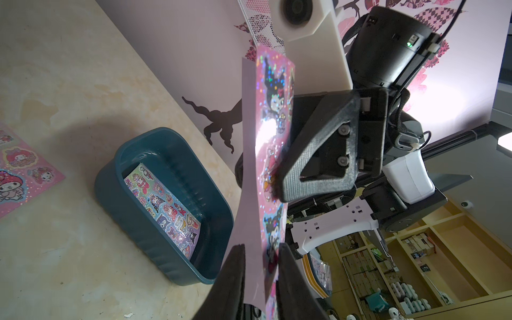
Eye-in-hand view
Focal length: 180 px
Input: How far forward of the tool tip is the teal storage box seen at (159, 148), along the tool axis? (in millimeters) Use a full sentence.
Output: The approach depth from the fingertips to the teal storage box seen at (159, 148) is about 250 mm.
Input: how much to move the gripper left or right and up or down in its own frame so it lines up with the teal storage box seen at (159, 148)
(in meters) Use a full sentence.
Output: The gripper should go 0.190 m to the left and 0.059 m down.
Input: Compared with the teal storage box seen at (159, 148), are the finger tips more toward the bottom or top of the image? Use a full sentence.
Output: The finger tips are nearer the bottom of the image than the teal storage box seen at (159, 148).
